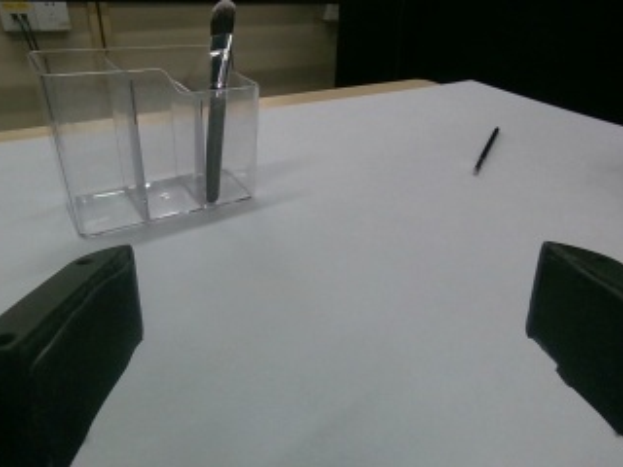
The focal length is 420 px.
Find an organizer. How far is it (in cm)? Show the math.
Pixel: (127, 96)
Endpoints: (55, 146), (257, 96)
Apparent size = sqrt((257 - 55)^2 + (146 - 96)^2) = 208 px
True size: about 12.5 cm
Depth = focal length * true size / apparent size = 420 * 12.5 / 208 = 25.2 cm
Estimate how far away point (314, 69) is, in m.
1.886
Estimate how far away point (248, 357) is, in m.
0.199
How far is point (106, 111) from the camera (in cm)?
23.1
